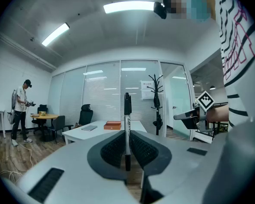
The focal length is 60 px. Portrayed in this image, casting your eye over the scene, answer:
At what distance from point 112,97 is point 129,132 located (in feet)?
5.029

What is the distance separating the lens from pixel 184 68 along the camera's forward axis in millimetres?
1612

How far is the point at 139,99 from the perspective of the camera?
5.117 feet

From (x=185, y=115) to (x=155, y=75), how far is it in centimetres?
129.1

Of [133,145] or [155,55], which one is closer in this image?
[133,145]

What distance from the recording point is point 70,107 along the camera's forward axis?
1.610 metres

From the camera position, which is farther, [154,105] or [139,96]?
[139,96]

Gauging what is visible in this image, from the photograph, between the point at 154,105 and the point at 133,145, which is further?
the point at 154,105

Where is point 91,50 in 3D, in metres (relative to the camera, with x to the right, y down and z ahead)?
(-1.290, -1.845, 1.753)

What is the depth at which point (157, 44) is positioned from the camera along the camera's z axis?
165.8cm

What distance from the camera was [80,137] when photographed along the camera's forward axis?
54.7cm

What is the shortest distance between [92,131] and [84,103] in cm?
115.4

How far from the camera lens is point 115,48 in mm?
1703

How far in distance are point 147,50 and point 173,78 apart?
1213mm

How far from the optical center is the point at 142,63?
163.8cm

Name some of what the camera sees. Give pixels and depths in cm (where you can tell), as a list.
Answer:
- distant box (112, 125)
- pen (126, 126): 11.4 cm

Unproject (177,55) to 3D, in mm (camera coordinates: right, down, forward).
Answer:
(1746, -1602, 1605)

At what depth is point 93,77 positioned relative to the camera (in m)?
1.658
